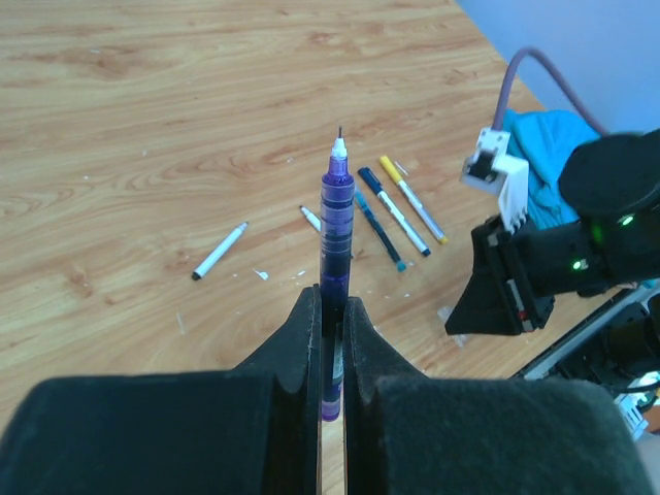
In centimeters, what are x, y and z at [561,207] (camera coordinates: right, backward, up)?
(32.3, -57.3, 6.2)

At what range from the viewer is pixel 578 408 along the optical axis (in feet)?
0.107

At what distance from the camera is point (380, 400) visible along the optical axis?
33 mm

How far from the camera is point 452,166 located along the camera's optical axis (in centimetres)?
58.7

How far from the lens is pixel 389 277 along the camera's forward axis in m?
0.469

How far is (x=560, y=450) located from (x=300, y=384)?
0.045 meters

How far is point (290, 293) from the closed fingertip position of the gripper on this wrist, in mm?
280

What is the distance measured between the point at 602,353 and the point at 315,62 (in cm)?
55.9

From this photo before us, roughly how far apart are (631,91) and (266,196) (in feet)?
2.098

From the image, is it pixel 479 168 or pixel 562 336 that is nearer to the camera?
pixel 479 168

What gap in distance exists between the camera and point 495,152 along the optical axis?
0.326 metres

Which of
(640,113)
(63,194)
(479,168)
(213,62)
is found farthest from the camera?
(640,113)

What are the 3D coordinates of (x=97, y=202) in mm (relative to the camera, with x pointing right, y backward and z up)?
(-241, -403, 49)

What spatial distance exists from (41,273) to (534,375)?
527mm

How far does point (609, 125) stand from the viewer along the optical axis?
0.708 metres

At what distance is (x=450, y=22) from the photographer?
0.770 meters

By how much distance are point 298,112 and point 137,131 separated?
20.2cm

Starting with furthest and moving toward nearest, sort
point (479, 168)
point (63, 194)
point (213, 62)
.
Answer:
point (213, 62) → point (63, 194) → point (479, 168)

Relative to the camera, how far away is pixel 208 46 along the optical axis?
21.48 inches

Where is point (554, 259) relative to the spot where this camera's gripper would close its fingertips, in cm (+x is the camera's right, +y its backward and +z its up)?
(17.3, -16.7, 1.2)

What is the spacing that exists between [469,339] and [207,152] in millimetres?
375

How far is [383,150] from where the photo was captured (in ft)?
1.834

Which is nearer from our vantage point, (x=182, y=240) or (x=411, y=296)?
(x=182, y=240)

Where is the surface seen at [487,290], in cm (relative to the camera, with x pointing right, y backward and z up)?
(13.7, -36.6, -3.6)

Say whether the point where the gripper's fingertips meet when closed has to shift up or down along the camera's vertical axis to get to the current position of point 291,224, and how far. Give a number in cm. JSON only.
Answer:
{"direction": "up", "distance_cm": 4.9}

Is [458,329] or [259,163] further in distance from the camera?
[259,163]

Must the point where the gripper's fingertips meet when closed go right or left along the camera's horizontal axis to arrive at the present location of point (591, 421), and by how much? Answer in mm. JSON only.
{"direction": "right", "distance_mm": 21}
